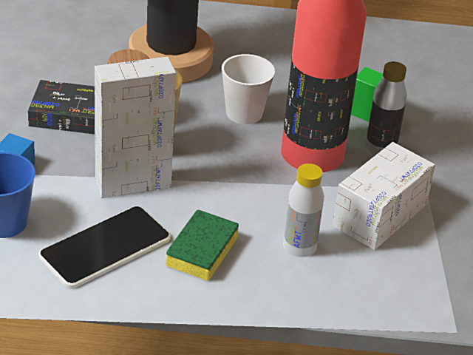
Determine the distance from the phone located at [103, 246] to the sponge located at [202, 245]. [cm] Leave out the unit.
12

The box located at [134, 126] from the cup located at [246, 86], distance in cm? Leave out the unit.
21

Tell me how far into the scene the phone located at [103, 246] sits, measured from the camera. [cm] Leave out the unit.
153

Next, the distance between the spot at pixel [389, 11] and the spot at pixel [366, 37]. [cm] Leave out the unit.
172

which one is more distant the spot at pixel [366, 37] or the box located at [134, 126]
spot at pixel [366, 37]

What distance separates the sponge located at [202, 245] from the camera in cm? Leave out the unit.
152

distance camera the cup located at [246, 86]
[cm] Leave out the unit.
170

